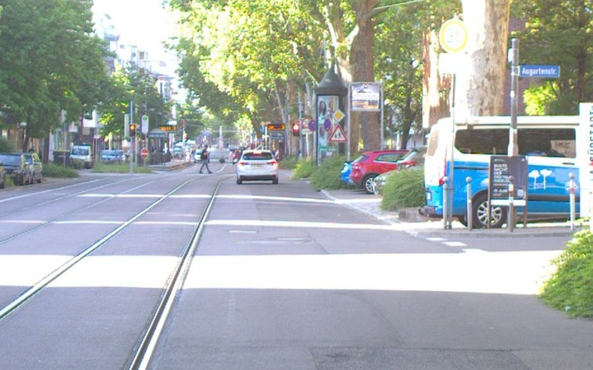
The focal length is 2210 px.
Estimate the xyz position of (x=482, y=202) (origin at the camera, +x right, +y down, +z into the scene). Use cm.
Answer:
(338, 31, 4011)

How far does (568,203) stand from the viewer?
4021cm

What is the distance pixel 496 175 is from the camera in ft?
132

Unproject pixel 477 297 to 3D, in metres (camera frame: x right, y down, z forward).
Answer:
(1.78, 1.10, 21.76)

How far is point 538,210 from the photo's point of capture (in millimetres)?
40232

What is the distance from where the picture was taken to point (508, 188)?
127ft

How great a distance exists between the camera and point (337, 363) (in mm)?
15555

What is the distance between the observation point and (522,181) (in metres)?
38.8

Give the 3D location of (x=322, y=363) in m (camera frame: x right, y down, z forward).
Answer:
(0.18, 1.24, 15.43)

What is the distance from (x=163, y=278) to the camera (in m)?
24.7

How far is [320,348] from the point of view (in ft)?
54.1

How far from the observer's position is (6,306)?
67.1 feet

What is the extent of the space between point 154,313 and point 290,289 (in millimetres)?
3378
